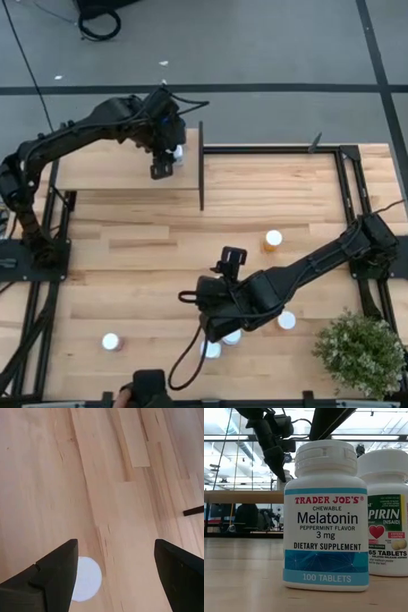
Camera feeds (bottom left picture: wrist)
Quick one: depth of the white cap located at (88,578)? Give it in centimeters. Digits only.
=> 20.4
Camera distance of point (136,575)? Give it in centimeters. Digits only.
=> 30.5
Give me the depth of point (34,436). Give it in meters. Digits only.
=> 0.284
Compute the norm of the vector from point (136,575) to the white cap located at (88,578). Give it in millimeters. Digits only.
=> 126
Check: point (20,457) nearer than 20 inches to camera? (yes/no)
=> yes
